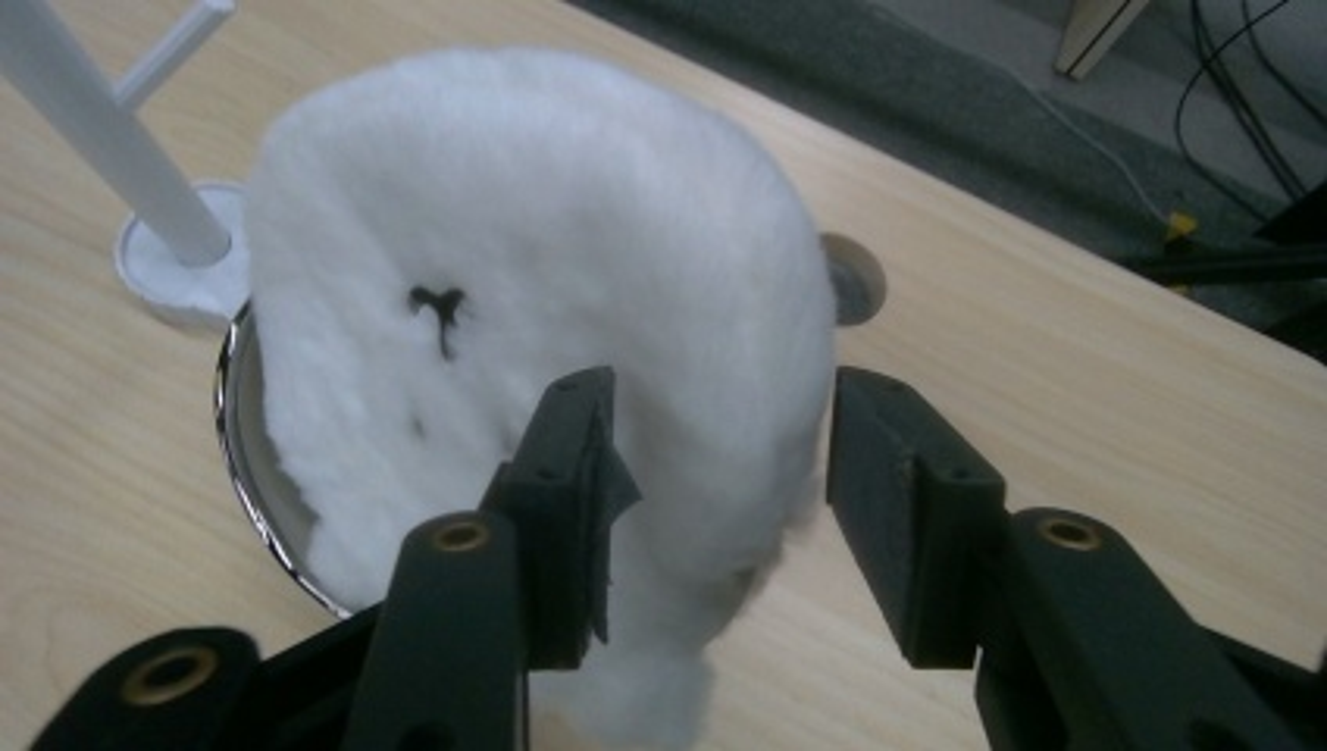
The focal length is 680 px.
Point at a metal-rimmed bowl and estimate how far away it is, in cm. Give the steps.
Position in the image: (283, 517)
Opposite edges: (224, 344), (304, 588)
Span in the image = √((304 − 224)² + (588 − 344)²) = 257 px
Actual span ≈ 6.4 cm
Distance from the camera = focal length × actual span ÷ span in the image = 680 × 6.4 ÷ 257 = 16.9 cm
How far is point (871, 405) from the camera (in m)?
0.090
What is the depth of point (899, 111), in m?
1.381
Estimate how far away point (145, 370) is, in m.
0.251
